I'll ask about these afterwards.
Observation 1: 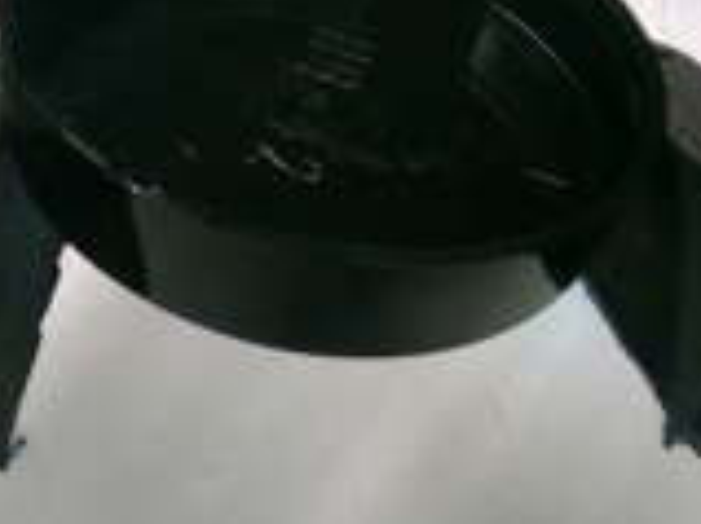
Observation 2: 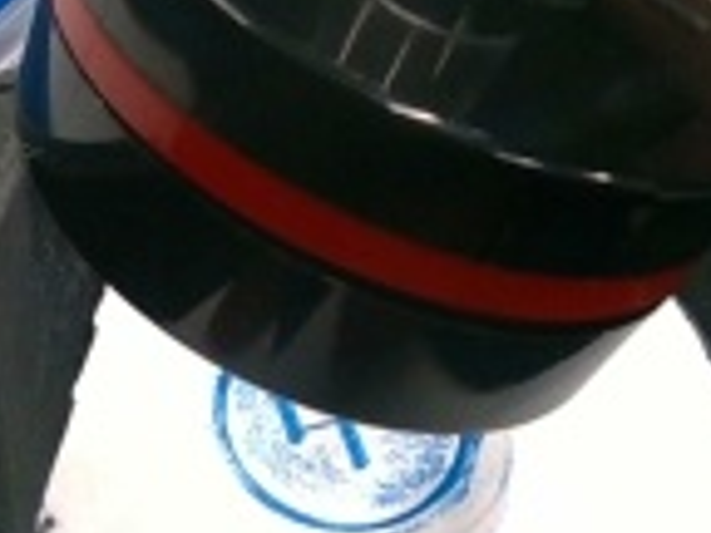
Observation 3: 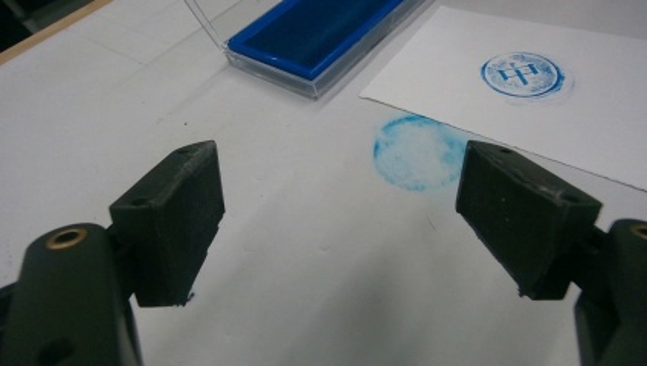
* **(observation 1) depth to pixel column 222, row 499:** 15.3cm
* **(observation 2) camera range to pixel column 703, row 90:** 8.0cm
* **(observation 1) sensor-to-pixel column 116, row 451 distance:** 15.8cm
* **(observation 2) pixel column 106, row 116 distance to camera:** 7.6cm
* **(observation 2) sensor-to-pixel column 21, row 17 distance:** 20.3cm
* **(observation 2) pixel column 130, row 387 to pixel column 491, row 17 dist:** 10.8cm
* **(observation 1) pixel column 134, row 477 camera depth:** 15.5cm
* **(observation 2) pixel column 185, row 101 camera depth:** 7.1cm
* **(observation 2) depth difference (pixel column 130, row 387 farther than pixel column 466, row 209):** 9.9cm
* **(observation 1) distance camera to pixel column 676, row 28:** 20.6cm
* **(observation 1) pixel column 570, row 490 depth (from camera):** 15.4cm
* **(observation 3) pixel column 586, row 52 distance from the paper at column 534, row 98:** 4.9cm
